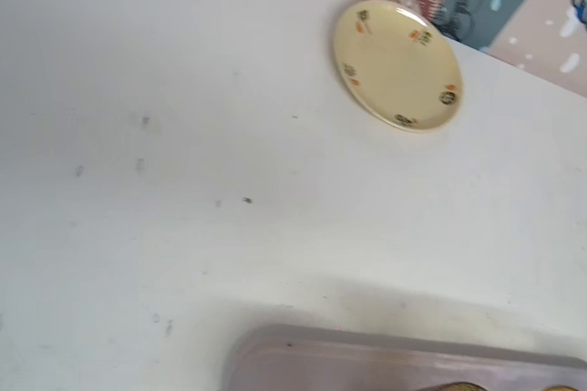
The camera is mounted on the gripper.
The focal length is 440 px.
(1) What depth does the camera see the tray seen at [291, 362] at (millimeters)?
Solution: 325
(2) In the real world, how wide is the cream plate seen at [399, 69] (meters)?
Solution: 0.15
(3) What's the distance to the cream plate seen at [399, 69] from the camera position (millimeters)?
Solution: 469
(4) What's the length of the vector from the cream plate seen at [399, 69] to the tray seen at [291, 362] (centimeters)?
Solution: 31
